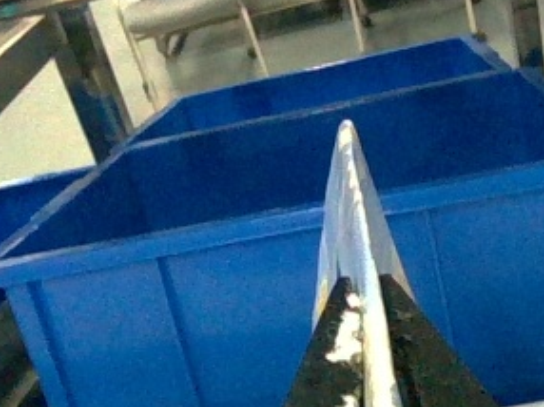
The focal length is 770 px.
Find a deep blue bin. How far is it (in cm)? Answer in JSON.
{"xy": [455, 58], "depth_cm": 111.4}
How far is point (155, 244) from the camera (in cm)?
53.0
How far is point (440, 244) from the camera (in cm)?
51.8
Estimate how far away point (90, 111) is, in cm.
121.9
